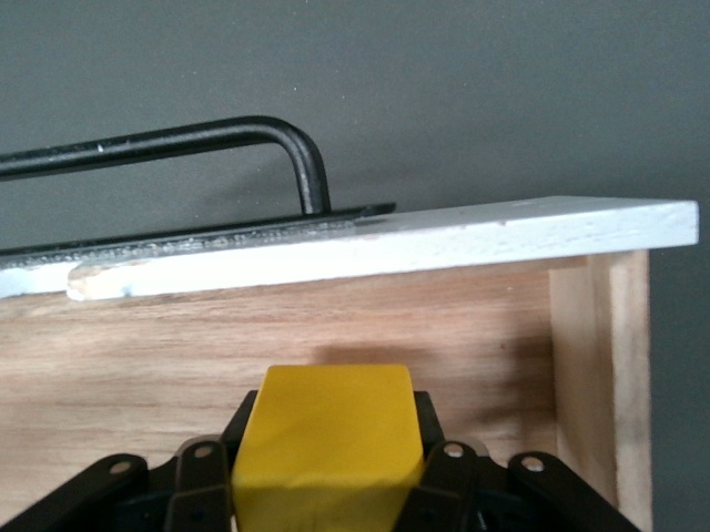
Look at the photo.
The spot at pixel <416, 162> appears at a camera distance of 261 mm.
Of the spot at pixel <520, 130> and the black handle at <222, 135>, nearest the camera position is the black handle at <222, 135>.
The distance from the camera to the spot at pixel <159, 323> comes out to 171 mm.
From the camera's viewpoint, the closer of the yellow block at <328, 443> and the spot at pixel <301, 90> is the yellow block at <328, 443>.
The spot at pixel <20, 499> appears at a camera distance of 195 mm.
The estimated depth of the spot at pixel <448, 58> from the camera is 246 mm.
